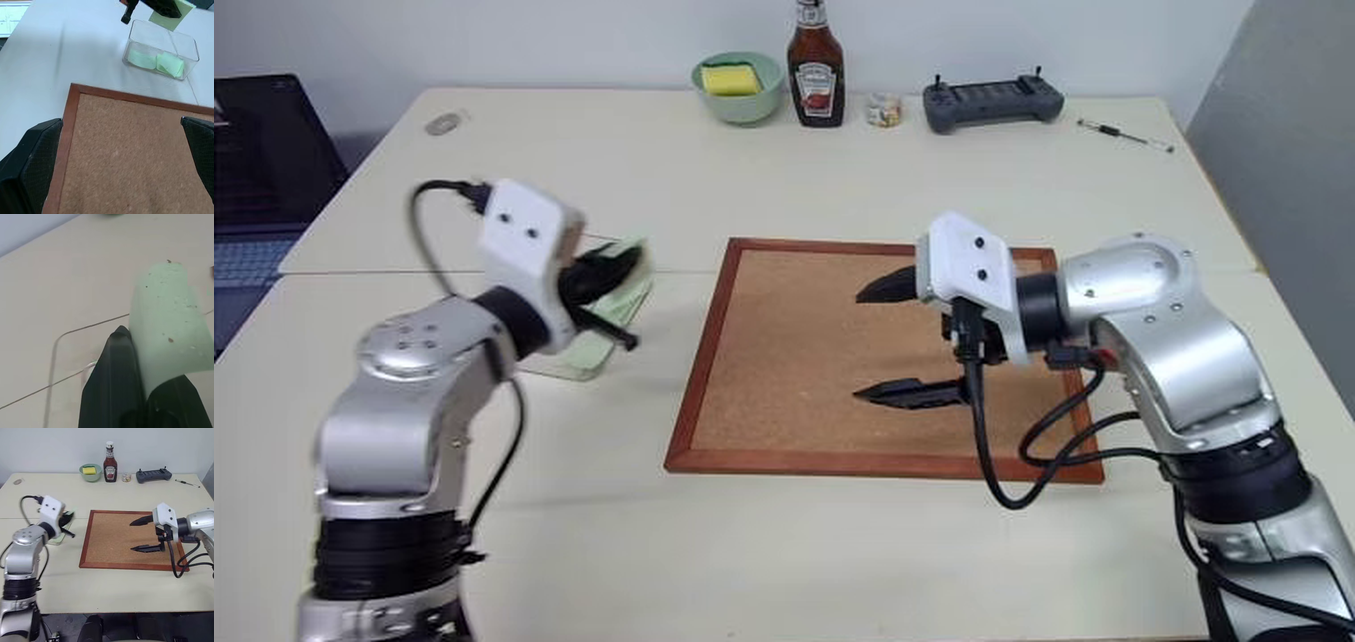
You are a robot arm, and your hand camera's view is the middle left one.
- Please verify whether the lens is less than 1 in from the green note at <173, 323>. Answer yes or no.
= no
- Please verify whether the lens is less than 5 in from the spot at pixel <38, 401>. Answer yes or no.
= no
- Please verify whether the lens is less than 1.2 in from the spot at pixel <111, 349>. Answer yes or no.
= no
- Please verify whether the lens is less than 4.3 in from the spot at pixel <90, 361>. Answer yes or no.
= no
- Please verify whether the lens is less than 4.5 in from the spot at pixel <200, 320>. Answer yes or no.
= yes
- Please verify whether the lens is less than 6 in from the spot at pixel <211, 341>. Answer yes or no.
= yes
- how far the spot at pixel <211, 341> from the green note at <173, 323>
Give it in inches. Leave out the unit.
= 0.5
